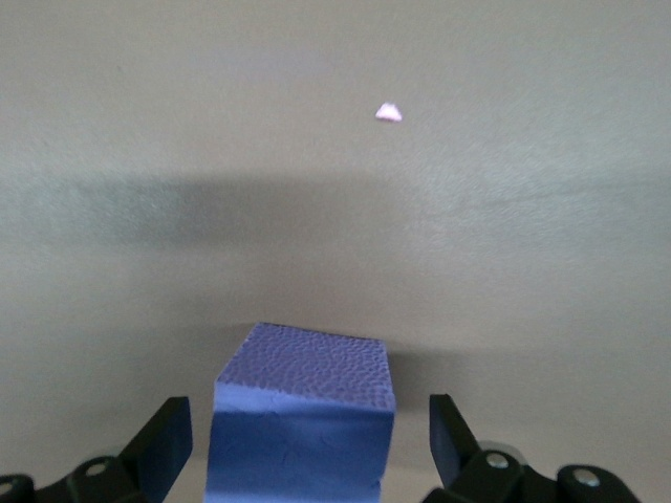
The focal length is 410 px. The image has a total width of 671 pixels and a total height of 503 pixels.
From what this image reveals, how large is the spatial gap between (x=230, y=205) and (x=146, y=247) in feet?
0.143

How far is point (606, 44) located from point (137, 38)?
0.645 ft

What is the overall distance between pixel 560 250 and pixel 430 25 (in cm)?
11.2

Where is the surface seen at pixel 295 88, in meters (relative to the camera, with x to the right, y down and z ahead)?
(-0.018, -0.070, 0.172)

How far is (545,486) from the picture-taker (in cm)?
9.4

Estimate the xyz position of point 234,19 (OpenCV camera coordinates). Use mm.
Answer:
(-44, -99, 169)

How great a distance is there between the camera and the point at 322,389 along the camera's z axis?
0.442ft

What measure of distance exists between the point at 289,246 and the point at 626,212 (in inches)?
5.81

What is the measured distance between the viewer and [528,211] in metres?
0.176

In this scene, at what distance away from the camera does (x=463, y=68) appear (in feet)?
0.555

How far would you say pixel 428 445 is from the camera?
191 millimetres

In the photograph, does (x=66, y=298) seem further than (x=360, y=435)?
Yes

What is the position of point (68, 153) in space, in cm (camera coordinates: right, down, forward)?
(-12.0, -4.4, 17.9)

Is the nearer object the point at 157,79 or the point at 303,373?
the point at 303,373

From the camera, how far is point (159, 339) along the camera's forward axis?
7.41 inches

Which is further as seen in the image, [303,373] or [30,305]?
[30,305]

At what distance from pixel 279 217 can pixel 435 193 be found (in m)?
0.069

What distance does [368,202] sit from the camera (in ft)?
0.583

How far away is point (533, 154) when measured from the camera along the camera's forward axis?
173 mm

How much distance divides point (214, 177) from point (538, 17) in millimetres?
152

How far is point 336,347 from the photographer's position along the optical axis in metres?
0.171
